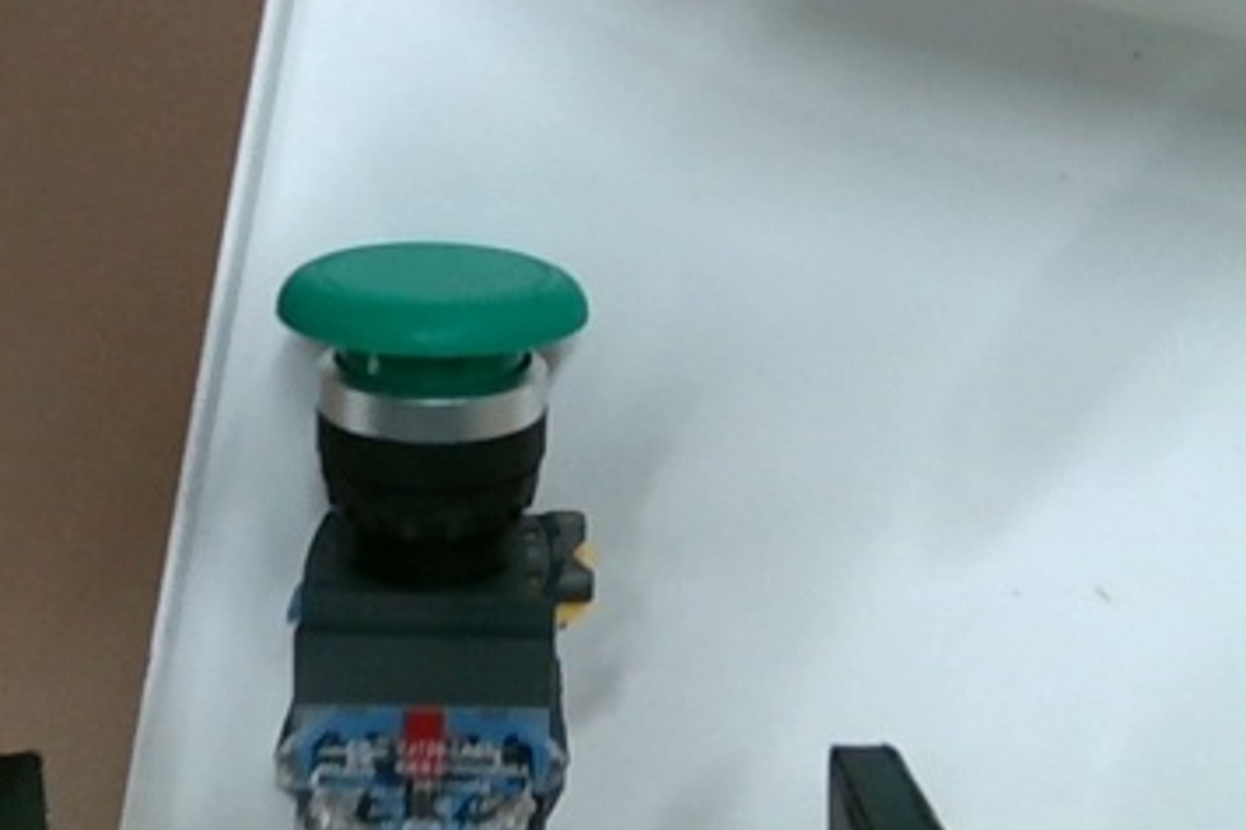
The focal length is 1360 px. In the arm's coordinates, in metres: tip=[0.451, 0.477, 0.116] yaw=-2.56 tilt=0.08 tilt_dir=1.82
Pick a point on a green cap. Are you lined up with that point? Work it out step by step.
Green cap: at (428, 320)
Going straight down, the gripper lands at: (437, 775)
Error right in the picture ≈ 0.001 m
Error up in the picture ≈ 0.056 m
Picture right, in the arm's axes = (cos(yaw), sin(yaw)) = (cos(-2.56), sin(-2.56)) = (-0.836, -0.549)
Picture up, in the arm's axes = (-sin(yaw), cos(yaw)) = (0.549, -0.836)
Move = error right × picture right + error up × picture up = 0.001 × (-0.836, -0.549) + 0.056 × (0.549, -0.836) = (0.030, -0.047) m
New position = tip + move = (0.451, 0.477) + (0.030, -0.047) = (0.481, 0.430) m
Distance to move = √(0.030² + (-0.047)²) = 0.056 m
Lined up (within 0.02 m)? 0.056 ≥ 0.02, so no
